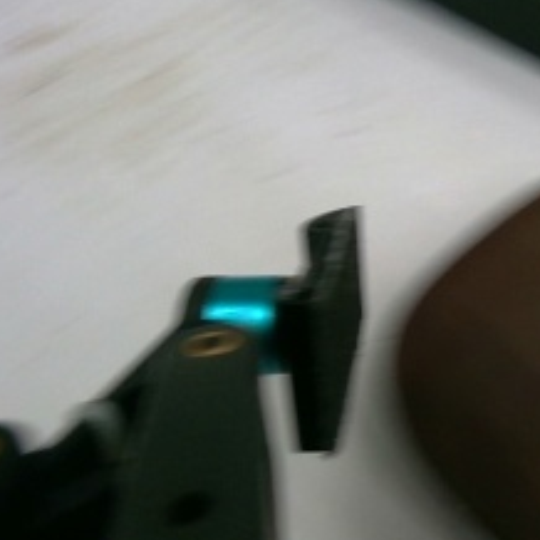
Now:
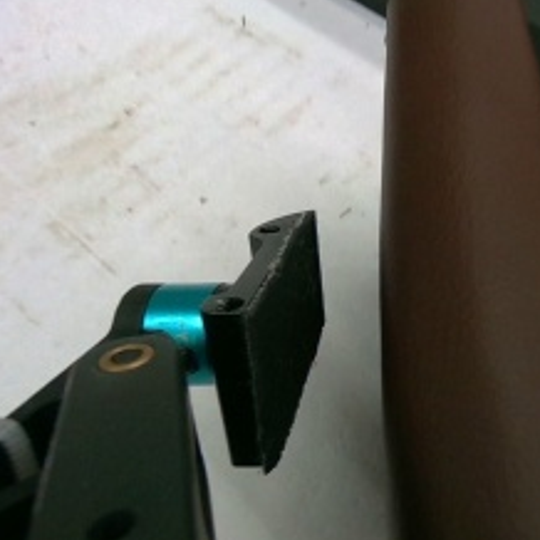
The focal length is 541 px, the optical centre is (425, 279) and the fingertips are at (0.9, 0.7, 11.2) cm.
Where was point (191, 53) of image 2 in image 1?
[229, 15]
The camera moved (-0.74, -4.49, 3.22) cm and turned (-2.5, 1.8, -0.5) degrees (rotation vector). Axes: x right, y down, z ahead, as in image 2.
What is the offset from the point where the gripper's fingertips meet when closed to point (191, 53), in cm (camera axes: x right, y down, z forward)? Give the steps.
In image 1: (229, 15)
Lens distortion: small
Corrected for the turn = (229, 15) rotated by (2.5, -1.8, 0.5) degrees = (207, -20)
Shift in y = -20 - 53 = -73 px
Pixels from centre = -20 - 279 = -299 px
Depth = (focal length × move down - pixels from centre × move ahead) / shift = (541 × (-4.49) - (-299) × 3.22) / (-73) = (-2429.09 - (-962.78)) / (-73) = -1466.31 / (-73) = 20.1 cm
Right of the camera = (x - centre x) × depth / focal length = (191 - 425) × 20.1 / 541 = -8.7 cm
Down from the camera = (y - centre y) × depth / focal length = (53 - 279) × 20.1 / 541 = -8.4 cm
Offset = (right, down, depth) - fingertips = (-8.7, -8.4, 20.1) - (0.9, 0.7, 11.2) = (-9.6, -9.1, 8.9) cm
Between the fingers? no
